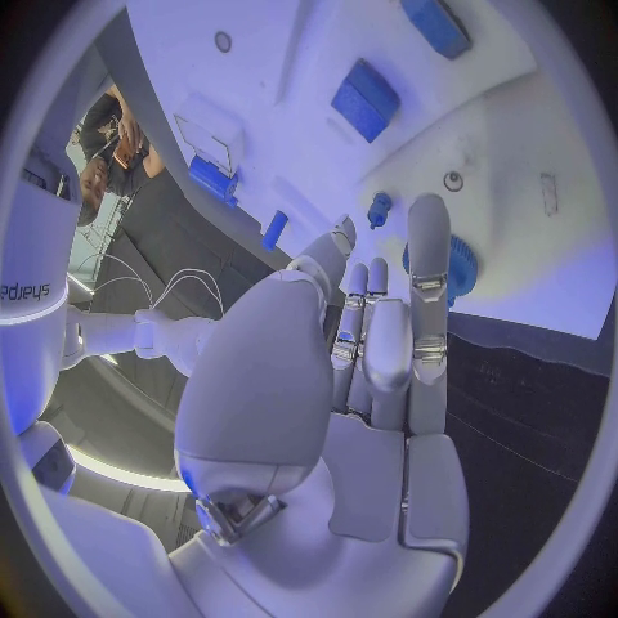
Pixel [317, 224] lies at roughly 183 millimetres from the camera.
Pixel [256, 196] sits 214 millimetres from the camera.
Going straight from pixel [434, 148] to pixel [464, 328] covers 195 millimetres.
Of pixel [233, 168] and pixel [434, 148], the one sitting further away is pixel [233, 168].
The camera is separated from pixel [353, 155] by 89 millimetres.
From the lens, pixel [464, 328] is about 173 millimetres away.
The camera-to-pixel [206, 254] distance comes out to 1232 millimetres.
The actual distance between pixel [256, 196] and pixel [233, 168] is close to 66 millimetres.
